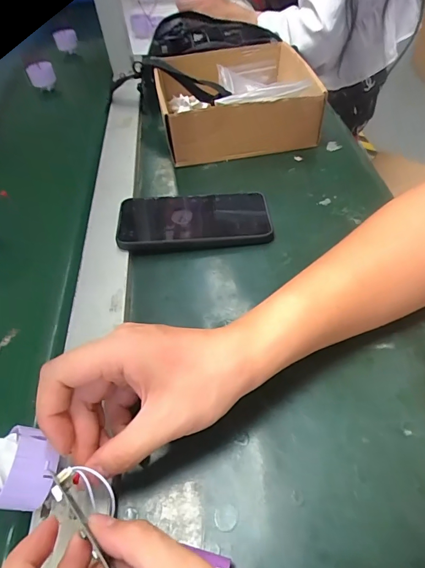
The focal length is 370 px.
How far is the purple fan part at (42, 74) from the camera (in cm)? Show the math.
Opposite edges: (27, 76), (55, 76)
Real span ≈ 5.2 cm
Span in pixels = 55 − 27 = 28 px
Depth = focal length × real span ÷ span in pixels = 370 × 5.2 ÷ 28 = 68.7 cm
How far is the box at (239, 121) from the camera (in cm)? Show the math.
Opposite edges: (161, 114), (325, 90)
Real span ≈ 23.7 cm
Span in pixels = √((325 − 161)² + (114 − 90)²) = 166 px
Depth = focal length × real span ÷ span in pixels = 370 × 23.7 ÷ 166 = 52.8 cm
